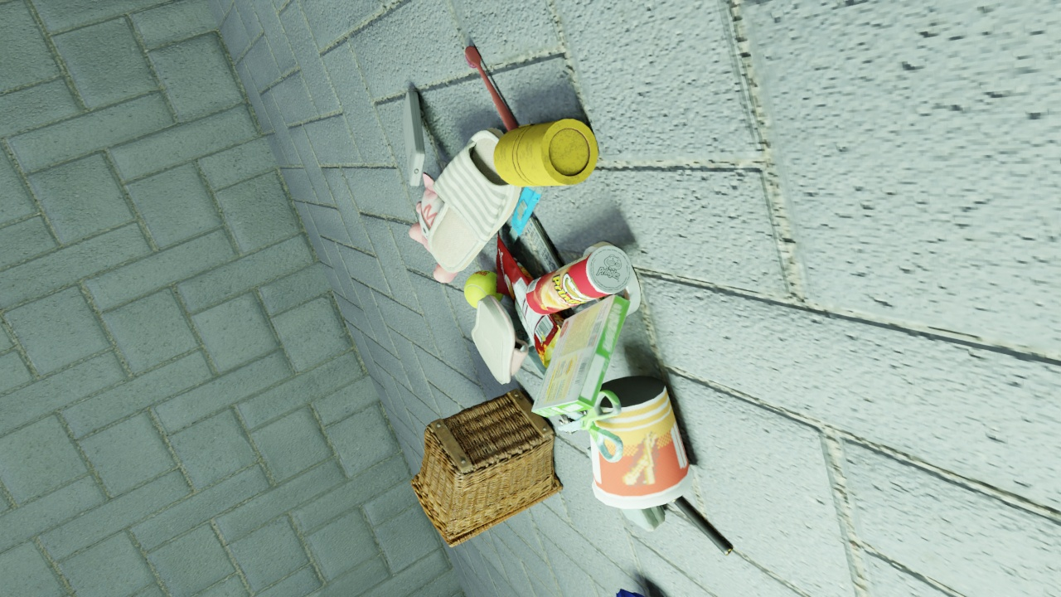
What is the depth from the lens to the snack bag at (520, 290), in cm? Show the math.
Edges: (499, 234), (545, 369)
True span across the line of sight ≈ 20.8 cm
Span in pixels = √((545 - 499)² + (369 - 234)²) = 143 px
Focal length ≈ 760 px
Depth = focal length × true span / span in pixels = 760 × 20.8 / 143 = 110.5 cm
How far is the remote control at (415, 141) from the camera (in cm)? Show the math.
Edges: (410, 83), (417, 186)
True span across the line of sight ≈ 16.5 cm
Span in pixels = √((417 - 410)² + (186 - 83)²) = 103 px
Depth = focal length × true span / span in pixels = 760 × 16.5 / 103 = 121.7 cm
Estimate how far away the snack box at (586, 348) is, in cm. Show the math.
Edges: (604, 298), (562, 414)
True span across the line of sight ≈ 14.8 cm
Span in pixels = √((604 - 562)² + (414 - 298)²) = 123 px
Depth = focal length × true span / span in pixels = 760 × 14.8 / 123 = 91.4 cm
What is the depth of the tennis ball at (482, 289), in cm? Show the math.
Edges: (476, 271), (476, 307)
True span across the line of sight ≈ 5.9 cm
Span in pixels = 307 - 271 = 36 px
Depth = focal length × true span / span in pixels = 760 × 5.9 / 36 = 124.6 cm
